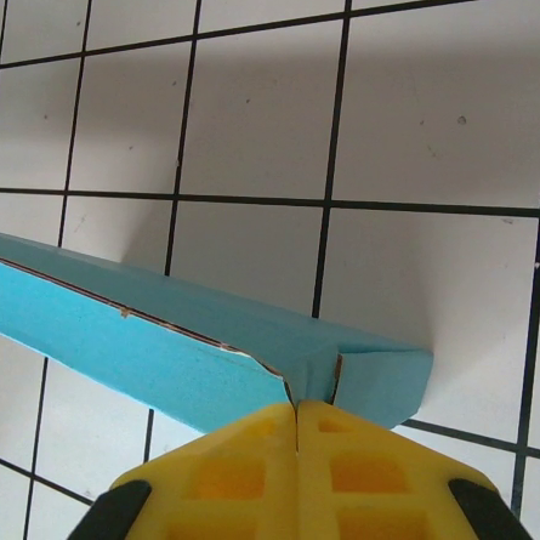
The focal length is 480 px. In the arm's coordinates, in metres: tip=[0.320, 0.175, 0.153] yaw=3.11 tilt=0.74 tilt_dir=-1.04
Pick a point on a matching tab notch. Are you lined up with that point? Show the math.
Matching tab notch: pixel (312, 376)
Where the gripper would land, going straight down: (379, 391)
Error right in the picture ≈ 0.002 m
Error up in the picture ≈ 0.010 m
Picture right, in the arm's axes = (cos(yaw), sin(yaw)) = (cos(3.11), sin(3.11)) = (-1.000, 0.032)
Picture up, in the arm's axes = (-sin(yaw), cos(yaw)) = (-0.032, -1.000)
Move = error right × picture right + error up × picture up = 0.002 × (-1.000, 0.032) + 0.010 × (-0.032, -1.000) = (-0.002, -0.010) m
Target = tip + move = (0.320, 0.175) + (-0.002, -0.010) = (0.318, 0.165) m
Length of the move = √((-0.002)² + (-0.010)²) = 0.010 m
Lined up (within 0.02 m)? 0.010 < 0.02, so yes
